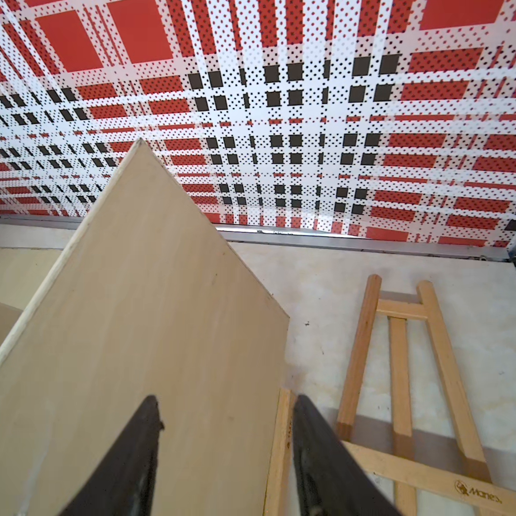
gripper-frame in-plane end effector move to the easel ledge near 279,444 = right: 2.5 in, down: 9.9 in
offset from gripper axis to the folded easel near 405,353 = right: 9.7 in, down: 8.3 in
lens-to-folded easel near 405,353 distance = 15.8 in
